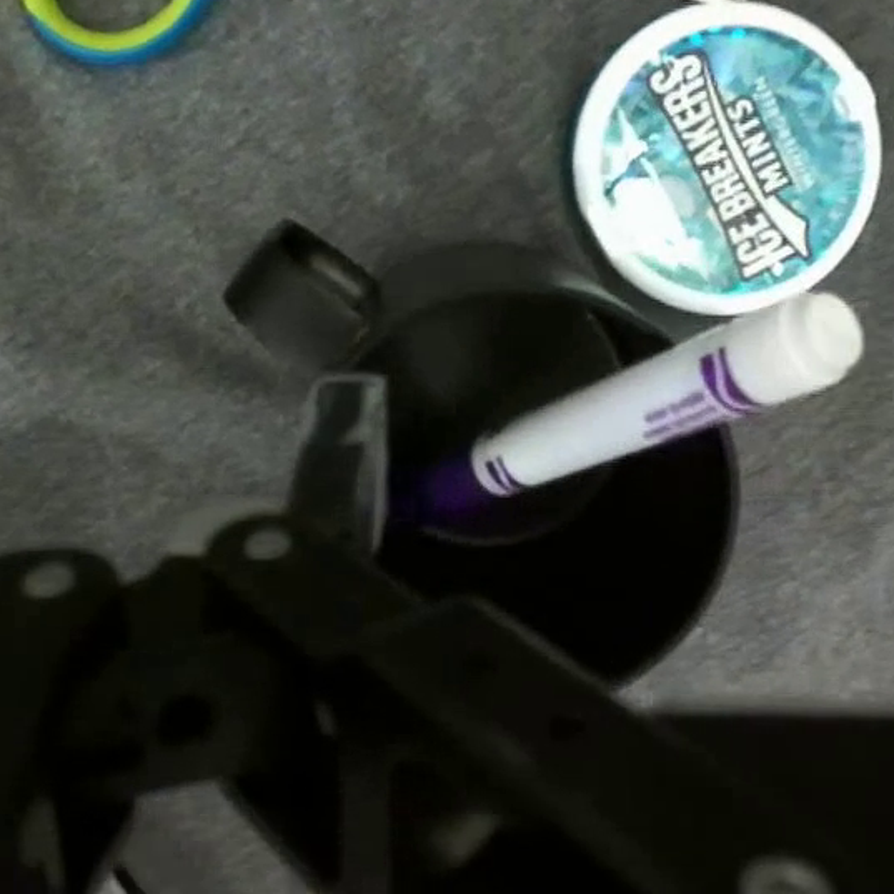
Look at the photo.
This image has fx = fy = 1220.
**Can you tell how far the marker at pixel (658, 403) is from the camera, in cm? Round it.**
About 21 centimeters.

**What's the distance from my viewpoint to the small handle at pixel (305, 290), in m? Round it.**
About 0.24 meters.

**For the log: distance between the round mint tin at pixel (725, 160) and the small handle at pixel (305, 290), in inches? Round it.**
About 5 inches.

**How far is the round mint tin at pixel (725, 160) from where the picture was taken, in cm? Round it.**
About 31 centimeters.

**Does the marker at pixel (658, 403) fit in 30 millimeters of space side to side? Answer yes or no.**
Yes.

